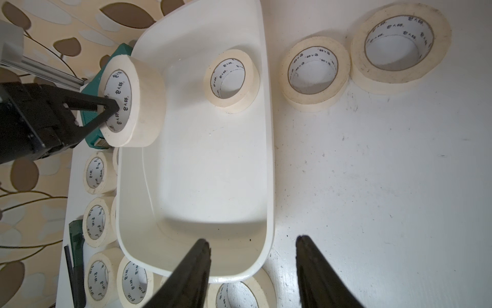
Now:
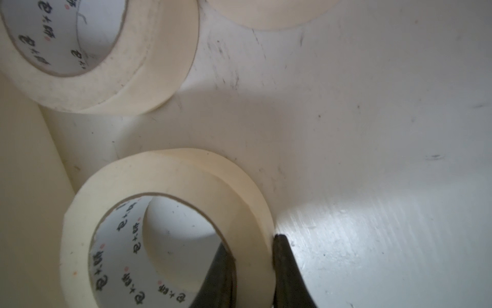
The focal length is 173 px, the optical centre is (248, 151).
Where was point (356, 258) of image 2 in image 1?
[397, 192]
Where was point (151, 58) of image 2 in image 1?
[335, 94]
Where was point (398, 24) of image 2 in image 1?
[432, 102]
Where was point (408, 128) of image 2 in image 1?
[431, 142]
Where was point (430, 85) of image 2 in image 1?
[444, 127]
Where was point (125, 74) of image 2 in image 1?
[324, 97]
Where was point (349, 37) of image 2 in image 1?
[409, 102]
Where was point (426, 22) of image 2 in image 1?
[445, 104]
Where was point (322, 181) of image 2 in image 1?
[386, 155]
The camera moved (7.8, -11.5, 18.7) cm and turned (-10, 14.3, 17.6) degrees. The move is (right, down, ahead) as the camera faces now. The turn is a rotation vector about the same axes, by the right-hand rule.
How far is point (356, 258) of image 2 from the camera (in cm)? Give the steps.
Same point in image 1: (397, 192)
Lens distortion: small, but non-square pixels can throw off triangulation
Depth by eye ≈ 11.3 cm
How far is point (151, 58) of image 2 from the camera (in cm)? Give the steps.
Same point in image 1: (335, 94)
Lens distortion: small, but non-square pixels can throw off triangulation
Depth by eye ≈ 8.4 cm
